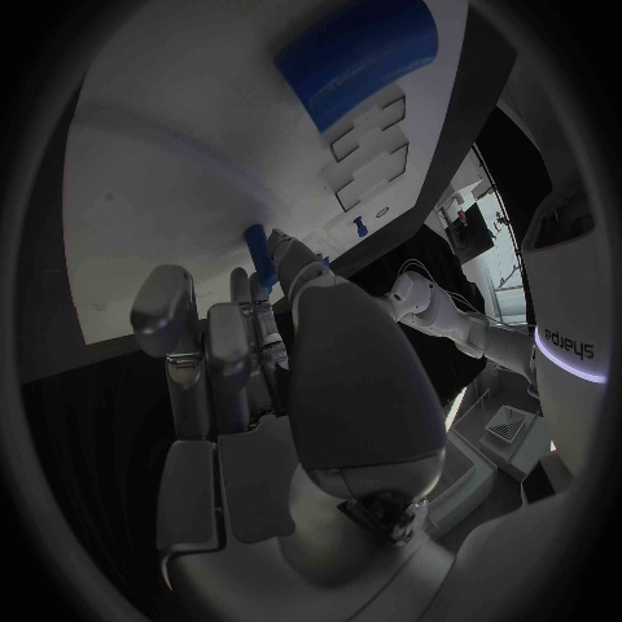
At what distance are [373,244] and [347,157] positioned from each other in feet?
1.169

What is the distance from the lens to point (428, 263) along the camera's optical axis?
1256 millimetres

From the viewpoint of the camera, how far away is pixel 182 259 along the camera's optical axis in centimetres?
10.4

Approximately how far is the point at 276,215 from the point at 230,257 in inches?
1.99

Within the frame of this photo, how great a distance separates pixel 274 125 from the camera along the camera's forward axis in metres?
0.067

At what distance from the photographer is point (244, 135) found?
65mm

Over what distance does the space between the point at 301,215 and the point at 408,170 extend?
0.135 metres

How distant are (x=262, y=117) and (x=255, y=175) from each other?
34 millimetres

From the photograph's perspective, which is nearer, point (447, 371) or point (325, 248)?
point (325, 248)

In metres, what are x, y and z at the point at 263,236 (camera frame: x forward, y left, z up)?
(0.123, 0.031, 0.044)

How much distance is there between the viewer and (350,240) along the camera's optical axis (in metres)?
0.292

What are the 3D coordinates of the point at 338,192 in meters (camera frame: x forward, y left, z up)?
(0.119, -0.025, 0.071)

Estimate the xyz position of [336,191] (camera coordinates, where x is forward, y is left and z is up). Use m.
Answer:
(0.118, -0.023, 0.071)

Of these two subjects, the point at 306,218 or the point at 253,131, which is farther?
the point at 306,218

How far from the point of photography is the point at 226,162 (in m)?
0.072

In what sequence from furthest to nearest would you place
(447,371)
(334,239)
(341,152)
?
(447,371), (334,239), (341,152)

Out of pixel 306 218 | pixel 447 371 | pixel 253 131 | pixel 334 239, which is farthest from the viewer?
pixel 447 371

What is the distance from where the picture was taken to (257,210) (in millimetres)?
110

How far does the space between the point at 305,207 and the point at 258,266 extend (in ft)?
0.222

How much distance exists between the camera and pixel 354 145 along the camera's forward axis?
0.088 m

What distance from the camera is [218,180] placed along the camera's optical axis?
2.88 inches

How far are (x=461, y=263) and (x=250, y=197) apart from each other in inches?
81.72
